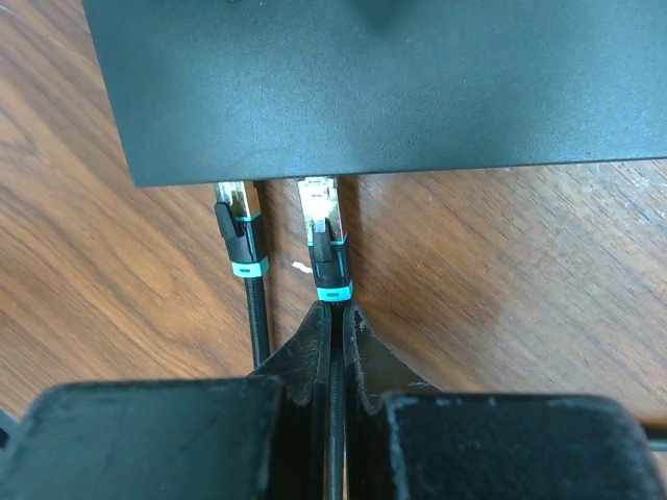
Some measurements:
[request] Where along the depth axis is the plug at pixel [325, 234], counting from the camera in millimeters? No need to be exact. Write numbers in words.
[reply] one hundred twenty-four millimetres
[request] Does the spot at pixel [19, 135] appear closer to the camera than the spot at pixel [538, 370] in this picture? Yes or no?
[reply] no
[request] Not the pixel distance, the real one: how far is the plug at pixel [325, 234] from the spot at pixel [316, 83] in millimeters? No need to be exact. Write numbers in words.
[reply] forty-three millimetres
[request] Is the spot at pixel [240, 241] nearer to the point the photo was taken from than the flat matte-black box at pixel [375, 83]? Yes or no?
[reply] no
[request] What is the Euclidean distance between the flat matte-black box at pixel [375, 83] and the spot at pixel [638, 166] in millimeters? No need to be exact. Write numbers in words.
[reply] seventy-four millimetres
